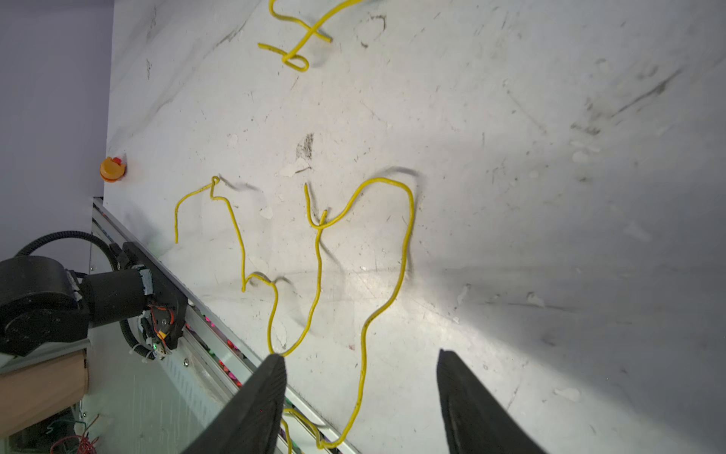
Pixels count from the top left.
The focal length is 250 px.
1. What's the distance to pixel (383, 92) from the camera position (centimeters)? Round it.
Approx. 16 centimeters.
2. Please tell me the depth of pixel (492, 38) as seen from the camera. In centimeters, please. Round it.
Approx. 13 centimeters.
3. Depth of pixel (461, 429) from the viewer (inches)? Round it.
Approx. 3 inches.
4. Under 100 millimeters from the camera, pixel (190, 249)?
No.
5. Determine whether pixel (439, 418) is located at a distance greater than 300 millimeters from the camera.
No.
